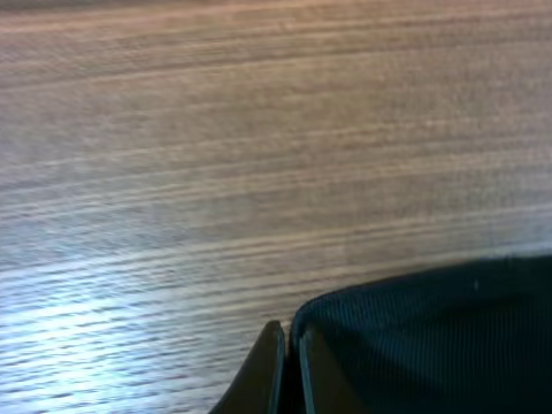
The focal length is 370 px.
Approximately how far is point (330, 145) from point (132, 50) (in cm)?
8.4

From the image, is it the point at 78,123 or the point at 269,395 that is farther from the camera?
the point at 78,123

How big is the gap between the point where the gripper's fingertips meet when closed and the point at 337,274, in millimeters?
28

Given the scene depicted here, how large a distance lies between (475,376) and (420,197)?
0.182ft

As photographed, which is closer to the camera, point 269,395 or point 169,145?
point 269,395

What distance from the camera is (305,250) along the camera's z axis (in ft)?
0.384

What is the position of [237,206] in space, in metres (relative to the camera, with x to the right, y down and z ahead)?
(-0.012, 0.000, 0.122)

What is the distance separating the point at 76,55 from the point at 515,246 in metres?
0.169

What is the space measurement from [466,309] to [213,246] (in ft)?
0.257

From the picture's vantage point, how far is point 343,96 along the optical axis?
5.26 inches

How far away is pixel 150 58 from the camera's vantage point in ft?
0.465

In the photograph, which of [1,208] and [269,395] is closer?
[269,395]

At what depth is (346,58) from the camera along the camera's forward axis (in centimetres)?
13.9

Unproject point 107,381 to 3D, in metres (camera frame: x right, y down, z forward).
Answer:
(-0.048, 0.049, 0.108)

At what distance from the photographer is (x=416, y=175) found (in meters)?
0.123

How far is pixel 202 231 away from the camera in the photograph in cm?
12.0

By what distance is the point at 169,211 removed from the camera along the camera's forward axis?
0.402 feet

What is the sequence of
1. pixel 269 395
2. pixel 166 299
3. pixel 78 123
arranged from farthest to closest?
pixel 78 123
pixel 166 299
pixel 269 395

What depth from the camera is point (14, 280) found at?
118 millimetres

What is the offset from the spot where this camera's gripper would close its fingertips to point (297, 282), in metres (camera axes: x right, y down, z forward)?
(0.002, -0.011, 0.019)

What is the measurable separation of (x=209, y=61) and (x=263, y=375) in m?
0.114

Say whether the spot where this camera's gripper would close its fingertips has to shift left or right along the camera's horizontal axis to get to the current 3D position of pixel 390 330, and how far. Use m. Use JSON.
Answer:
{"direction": "right", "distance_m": 0.029}

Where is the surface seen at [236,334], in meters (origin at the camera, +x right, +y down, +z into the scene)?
(-0.011, 0.037, 0.110)

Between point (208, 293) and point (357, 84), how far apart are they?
0.293 feet

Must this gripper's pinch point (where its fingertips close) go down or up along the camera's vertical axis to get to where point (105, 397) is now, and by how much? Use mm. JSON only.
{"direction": "down", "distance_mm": 20}

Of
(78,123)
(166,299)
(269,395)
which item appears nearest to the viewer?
(269,395)

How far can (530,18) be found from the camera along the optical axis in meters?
0.142
